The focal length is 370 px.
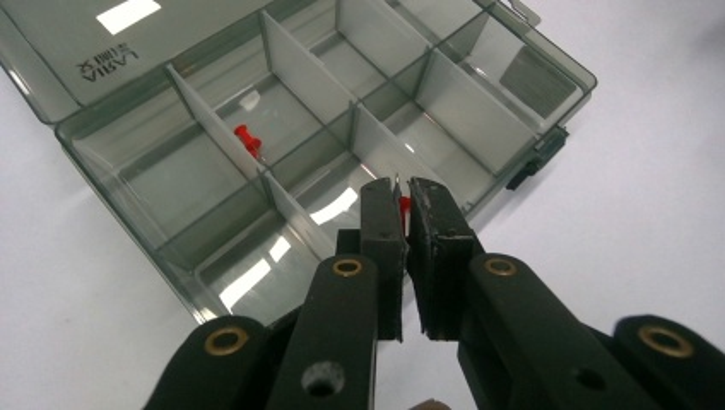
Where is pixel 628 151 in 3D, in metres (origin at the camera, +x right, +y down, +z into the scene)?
(0.156, -0.031, 0.213)

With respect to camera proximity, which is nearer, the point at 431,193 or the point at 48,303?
the point at 431,193

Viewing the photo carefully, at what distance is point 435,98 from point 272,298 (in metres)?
0.125

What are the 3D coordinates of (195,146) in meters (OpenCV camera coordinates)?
(-0.082, -0.029, 0.183)

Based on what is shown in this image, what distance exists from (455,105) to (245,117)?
4.20 inches

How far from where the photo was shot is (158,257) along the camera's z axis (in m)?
0.127

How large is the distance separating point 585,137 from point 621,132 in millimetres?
25

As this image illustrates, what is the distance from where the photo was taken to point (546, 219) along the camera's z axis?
0.192m

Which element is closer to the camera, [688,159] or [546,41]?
[546,41]

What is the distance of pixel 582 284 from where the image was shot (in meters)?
0.183

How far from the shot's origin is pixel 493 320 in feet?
0.206

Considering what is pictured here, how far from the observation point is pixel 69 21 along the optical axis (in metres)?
0.199

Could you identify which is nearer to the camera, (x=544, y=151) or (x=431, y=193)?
(x=431, y=193)

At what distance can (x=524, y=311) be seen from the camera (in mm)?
61

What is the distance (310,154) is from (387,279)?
0.093 meters

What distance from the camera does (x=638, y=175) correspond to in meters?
0.208

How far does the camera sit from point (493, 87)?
0.214 m
